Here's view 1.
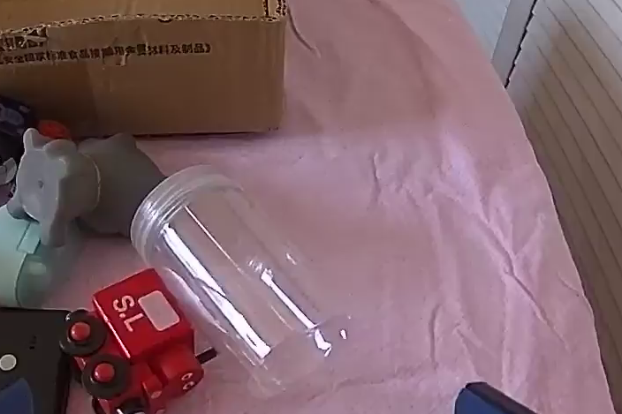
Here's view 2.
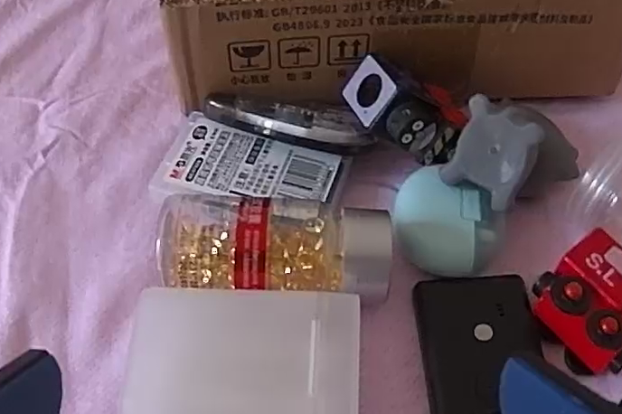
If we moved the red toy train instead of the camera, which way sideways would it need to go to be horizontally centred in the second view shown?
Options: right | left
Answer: left
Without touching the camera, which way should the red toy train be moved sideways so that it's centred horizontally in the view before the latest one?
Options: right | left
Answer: right
